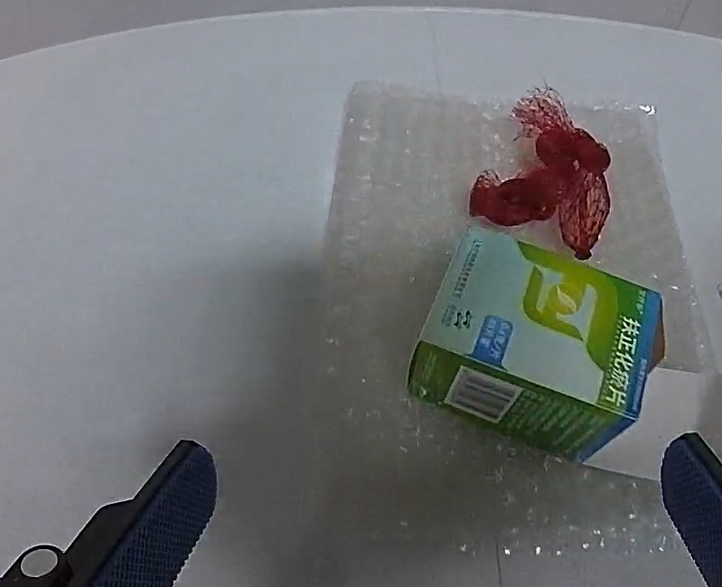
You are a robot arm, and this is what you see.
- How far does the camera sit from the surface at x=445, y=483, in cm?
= 19.5
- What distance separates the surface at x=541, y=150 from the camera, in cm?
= 23.2
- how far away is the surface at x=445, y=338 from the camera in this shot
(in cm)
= 16.4
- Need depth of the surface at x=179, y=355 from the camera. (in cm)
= 22.3
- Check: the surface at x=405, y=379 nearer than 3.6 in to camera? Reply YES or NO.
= NO
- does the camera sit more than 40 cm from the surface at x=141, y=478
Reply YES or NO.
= NO
